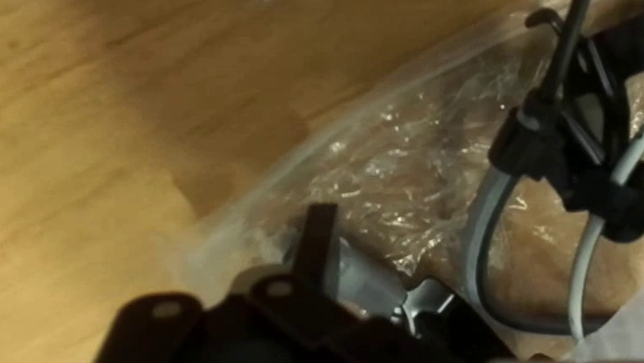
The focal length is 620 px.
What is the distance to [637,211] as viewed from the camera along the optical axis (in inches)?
7.04

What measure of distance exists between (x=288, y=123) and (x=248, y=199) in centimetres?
2.7

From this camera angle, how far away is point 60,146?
17.6cm

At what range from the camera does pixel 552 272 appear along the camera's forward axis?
224 millimetres

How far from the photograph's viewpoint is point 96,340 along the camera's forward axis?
211 millimetres

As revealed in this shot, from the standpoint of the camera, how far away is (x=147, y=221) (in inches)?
7.56

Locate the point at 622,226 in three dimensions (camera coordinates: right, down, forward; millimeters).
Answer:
(93, 14, 182)

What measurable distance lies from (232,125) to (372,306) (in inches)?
3.04

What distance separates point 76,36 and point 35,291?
8.1 cm

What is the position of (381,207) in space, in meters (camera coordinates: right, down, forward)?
(0.019, 0.008, 0.200)

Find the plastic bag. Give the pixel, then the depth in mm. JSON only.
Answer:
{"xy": [398, 171], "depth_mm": 195}

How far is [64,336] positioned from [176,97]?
90mm

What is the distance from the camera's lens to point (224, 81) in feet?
0.570

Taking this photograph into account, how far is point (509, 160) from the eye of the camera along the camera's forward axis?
16.9 centimetres

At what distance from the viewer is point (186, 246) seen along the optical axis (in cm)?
19.9

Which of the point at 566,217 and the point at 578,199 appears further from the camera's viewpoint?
the point at 566,217

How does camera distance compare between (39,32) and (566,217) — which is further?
(566,217)
